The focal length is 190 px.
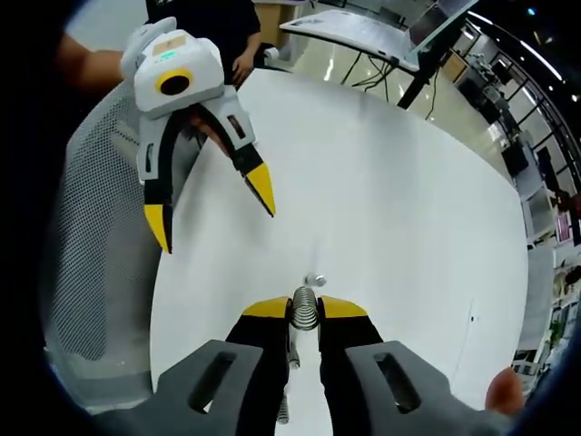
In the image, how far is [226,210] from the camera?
24.4 cm

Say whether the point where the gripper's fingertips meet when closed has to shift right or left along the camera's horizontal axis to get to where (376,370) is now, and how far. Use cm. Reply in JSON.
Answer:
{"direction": "right", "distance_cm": 2.0}

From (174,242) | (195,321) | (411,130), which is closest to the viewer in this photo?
(195,321)

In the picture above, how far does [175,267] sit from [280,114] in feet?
0.977

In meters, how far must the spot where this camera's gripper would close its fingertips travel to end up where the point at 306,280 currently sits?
0.103

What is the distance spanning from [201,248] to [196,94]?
0.180m

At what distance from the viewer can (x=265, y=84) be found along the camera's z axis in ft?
1.117

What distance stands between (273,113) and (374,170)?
20.4 cm

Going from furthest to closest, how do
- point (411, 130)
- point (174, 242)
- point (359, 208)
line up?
point (411, 130), point (359, 208), point (174, 242)

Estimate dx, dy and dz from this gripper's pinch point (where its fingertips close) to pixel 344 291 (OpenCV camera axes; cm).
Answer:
(5.6, 3.6, 10.5)

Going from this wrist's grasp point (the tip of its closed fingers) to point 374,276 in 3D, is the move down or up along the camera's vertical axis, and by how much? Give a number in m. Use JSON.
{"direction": "down", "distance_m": 0.023}

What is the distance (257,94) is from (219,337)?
41.8cm

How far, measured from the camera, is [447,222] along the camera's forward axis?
293 millimetres

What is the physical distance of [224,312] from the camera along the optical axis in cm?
20.2

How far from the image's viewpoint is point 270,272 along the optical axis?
227mm

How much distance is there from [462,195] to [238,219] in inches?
18.62

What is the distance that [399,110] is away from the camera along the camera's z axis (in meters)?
0.380

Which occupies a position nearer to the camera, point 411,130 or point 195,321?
point 195,321

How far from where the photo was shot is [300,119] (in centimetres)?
31.5

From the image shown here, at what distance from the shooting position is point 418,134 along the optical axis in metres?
0.361

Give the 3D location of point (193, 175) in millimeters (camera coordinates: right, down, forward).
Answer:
(-155, -59, 253)

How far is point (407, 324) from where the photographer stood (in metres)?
0.223

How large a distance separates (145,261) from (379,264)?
1.120ft

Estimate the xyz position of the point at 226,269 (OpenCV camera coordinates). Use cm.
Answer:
(-8.8, 6.6, 22.0)

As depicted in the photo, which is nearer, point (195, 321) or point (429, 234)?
point (195, 321)

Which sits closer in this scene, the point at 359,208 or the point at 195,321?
the point at 195,321

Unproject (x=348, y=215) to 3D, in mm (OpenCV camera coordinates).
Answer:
(70, 0, 266)
